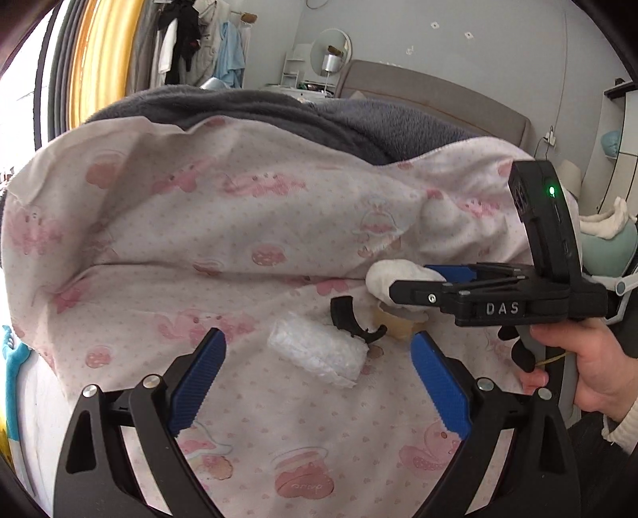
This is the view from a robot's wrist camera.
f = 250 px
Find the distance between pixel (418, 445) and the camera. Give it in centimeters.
Looks like 11.2 centimeters.

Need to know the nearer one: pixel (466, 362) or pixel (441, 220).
Pixel (466, 362) is closer.

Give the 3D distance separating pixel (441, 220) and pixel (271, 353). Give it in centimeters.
Around 23.1 centimeters, point to point.

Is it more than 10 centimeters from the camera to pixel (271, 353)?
yes

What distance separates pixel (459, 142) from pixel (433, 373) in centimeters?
28.5 centimeters

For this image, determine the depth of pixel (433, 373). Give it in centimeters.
The depth is 9.0 centimeters.

